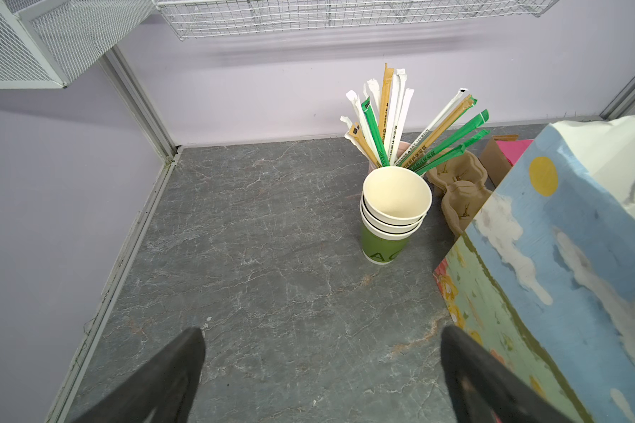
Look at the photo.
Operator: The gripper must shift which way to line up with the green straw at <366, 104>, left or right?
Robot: Right.
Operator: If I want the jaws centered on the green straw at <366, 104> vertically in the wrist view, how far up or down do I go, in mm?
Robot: Up: 60 millimeters.
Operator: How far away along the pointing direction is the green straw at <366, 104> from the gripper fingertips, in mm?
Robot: 255 millimeters.
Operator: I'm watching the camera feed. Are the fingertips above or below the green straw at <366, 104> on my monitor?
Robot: Below.
